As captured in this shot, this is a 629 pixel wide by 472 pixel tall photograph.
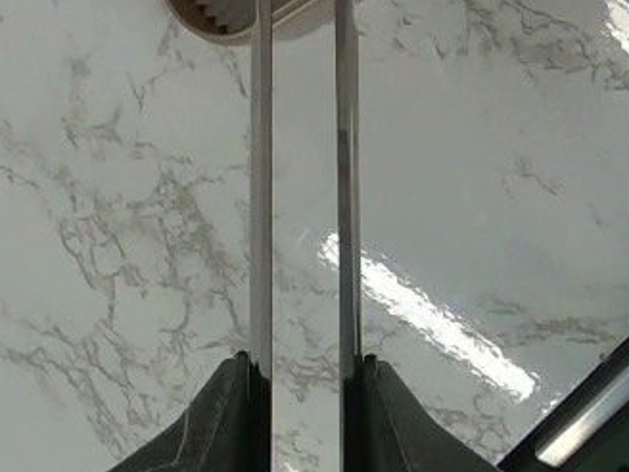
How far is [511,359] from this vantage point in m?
0.30

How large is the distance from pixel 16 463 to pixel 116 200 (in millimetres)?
167

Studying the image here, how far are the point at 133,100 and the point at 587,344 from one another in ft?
0.68

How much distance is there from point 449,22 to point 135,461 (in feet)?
0.71

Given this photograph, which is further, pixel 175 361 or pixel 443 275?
pixel 175 361

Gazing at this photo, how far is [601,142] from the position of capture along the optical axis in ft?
0.87

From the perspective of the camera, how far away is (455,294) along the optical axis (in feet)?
0.97

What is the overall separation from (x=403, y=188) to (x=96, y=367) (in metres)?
0.17

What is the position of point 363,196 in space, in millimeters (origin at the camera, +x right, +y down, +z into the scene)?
(19, -15, 295)

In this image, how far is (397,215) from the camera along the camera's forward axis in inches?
11.63

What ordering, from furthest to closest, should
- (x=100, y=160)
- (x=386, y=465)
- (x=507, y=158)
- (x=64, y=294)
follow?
1. (x=64, y=294)
2. (x=100, y=160)
3. (x=507, y=158)
4. (x=386, y=465)

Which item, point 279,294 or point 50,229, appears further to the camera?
point 50,229

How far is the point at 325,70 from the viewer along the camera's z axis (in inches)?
11.34

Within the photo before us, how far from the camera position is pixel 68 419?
0.37m

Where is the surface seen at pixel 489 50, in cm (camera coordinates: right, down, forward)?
(6.2, -6.5, 26.9)

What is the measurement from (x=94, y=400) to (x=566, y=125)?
0.823ft

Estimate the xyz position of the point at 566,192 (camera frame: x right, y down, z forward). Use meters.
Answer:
(0.092, -0.016, 0.274)

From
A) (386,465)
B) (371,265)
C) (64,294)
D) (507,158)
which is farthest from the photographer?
(64,294)

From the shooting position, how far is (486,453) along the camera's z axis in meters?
0.31

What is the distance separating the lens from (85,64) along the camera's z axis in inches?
12.46

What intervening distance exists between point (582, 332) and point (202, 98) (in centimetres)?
17.6

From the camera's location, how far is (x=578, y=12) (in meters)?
0.26
